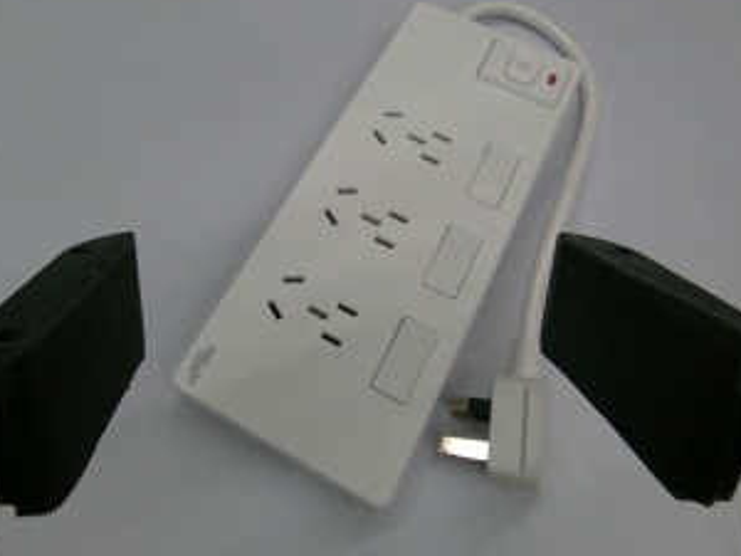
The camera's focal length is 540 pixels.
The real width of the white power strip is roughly 8.3 centimeters.
